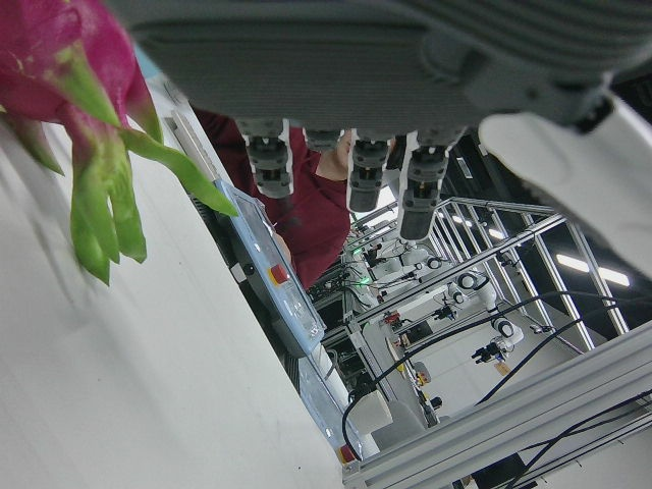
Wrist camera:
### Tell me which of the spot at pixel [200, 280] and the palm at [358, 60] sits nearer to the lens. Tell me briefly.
Going with the palm at [358, 60].

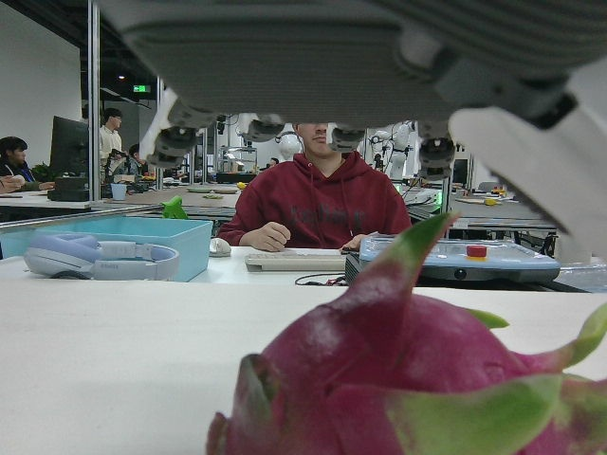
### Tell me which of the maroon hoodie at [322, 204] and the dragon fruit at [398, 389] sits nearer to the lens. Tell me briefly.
Going with the dragon fruit.

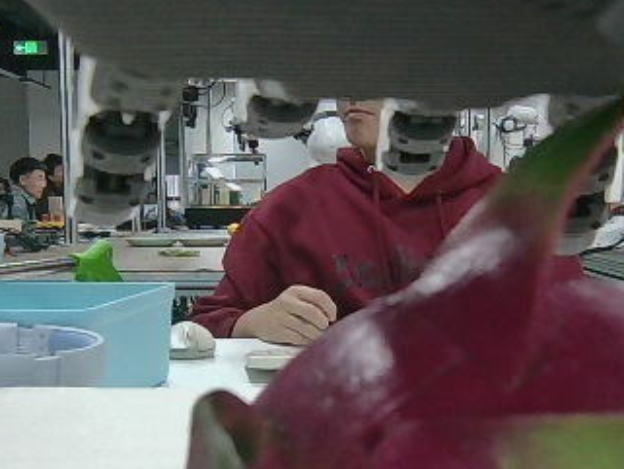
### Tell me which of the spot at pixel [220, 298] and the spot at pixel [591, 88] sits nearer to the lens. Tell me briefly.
Going with the spot at pixel [591, 88].

